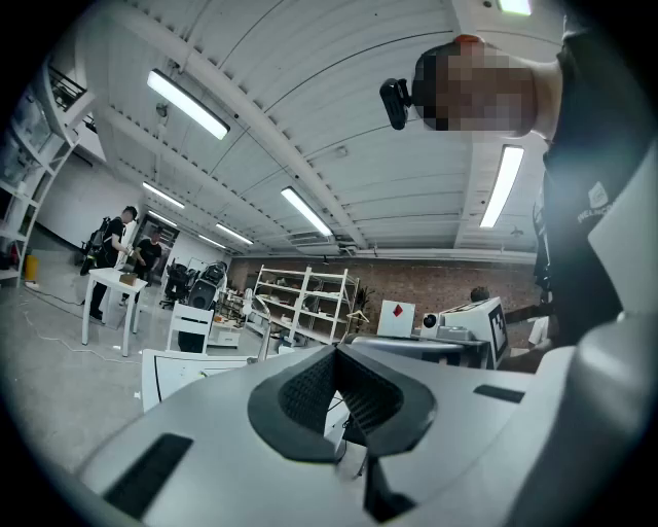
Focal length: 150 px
Guess how far the spot at pixel (x=328, y=316) is from the lens. 2.96m
What's the distance to the spot at pixel (x=404, y=311) from the camera position? 2.24m
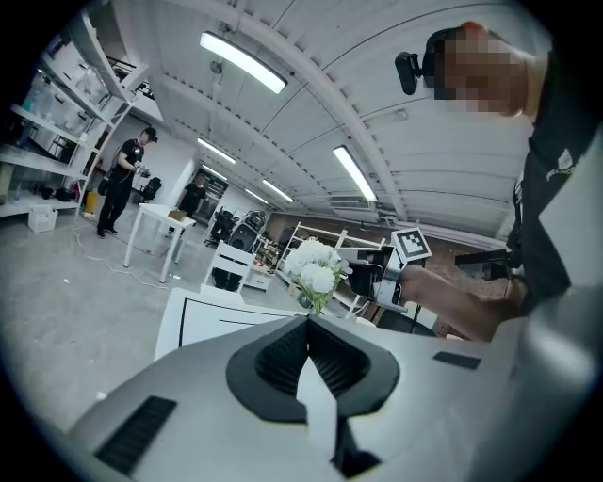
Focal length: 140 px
Guess how far the spot at pixel (x=194, y=255) is from the lens. 2.49m
What's the distance to the spot at pixel (x=312, y=278) from the camera position? 0.25m
